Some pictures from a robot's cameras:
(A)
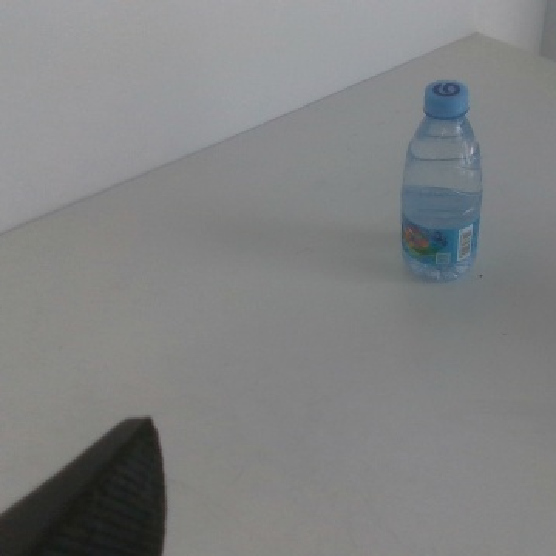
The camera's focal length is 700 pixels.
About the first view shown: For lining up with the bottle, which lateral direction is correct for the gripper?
Right.
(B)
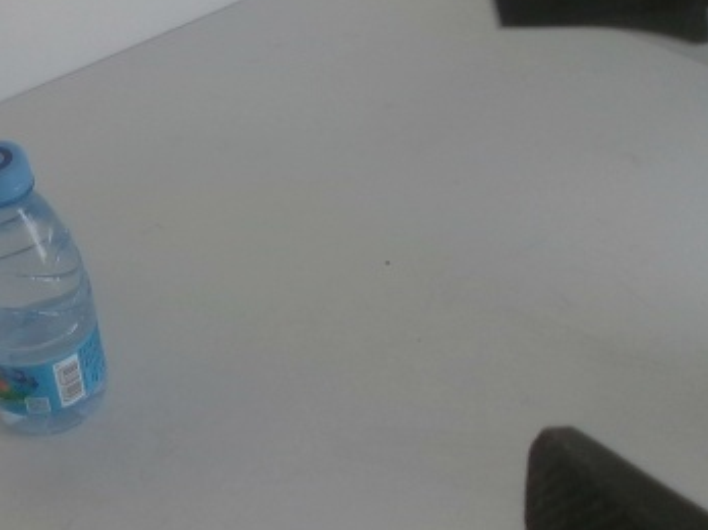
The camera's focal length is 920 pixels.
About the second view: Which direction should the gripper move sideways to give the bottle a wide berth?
Right.
